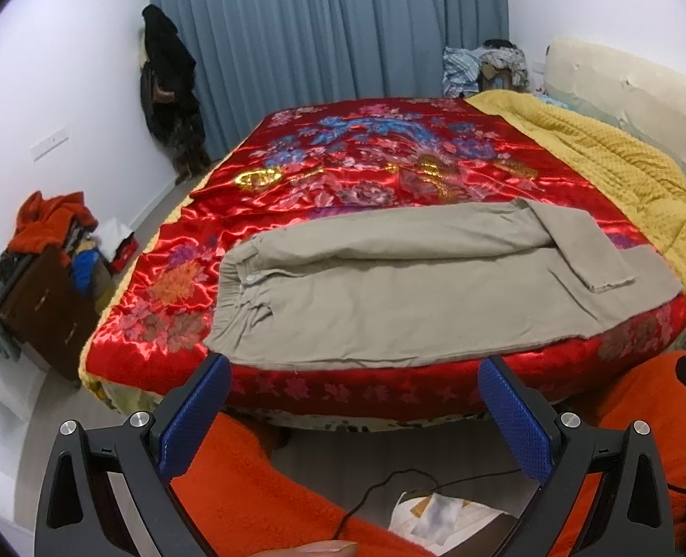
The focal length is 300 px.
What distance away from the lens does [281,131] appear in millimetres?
1248

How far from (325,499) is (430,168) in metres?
0.75

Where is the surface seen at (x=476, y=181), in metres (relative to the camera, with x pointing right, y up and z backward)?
(0.332, 0.240, -0.652)

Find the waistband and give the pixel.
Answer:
[235,285]

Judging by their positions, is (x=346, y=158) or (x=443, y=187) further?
(x=346, y=158)

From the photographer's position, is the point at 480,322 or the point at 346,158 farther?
the point at 346,158

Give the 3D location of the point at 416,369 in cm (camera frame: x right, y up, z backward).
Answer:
(8.7, -10.9, -33.3)

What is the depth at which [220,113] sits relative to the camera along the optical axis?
7.503 feet

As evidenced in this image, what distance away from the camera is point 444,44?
1.74 metres

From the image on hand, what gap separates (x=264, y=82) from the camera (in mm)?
2107

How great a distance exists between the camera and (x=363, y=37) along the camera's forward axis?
180.4 cm

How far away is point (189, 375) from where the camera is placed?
370mm

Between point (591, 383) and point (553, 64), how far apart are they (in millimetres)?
1798

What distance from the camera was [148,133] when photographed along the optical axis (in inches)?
75.48

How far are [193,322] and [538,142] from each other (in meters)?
1.17

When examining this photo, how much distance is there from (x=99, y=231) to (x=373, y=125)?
5.716 feet

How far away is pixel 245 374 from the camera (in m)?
0.36

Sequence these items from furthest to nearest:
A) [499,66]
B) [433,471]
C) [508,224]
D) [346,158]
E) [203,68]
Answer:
[203,68]
[499,66]
[346,158]
[433,471]
[508,224]
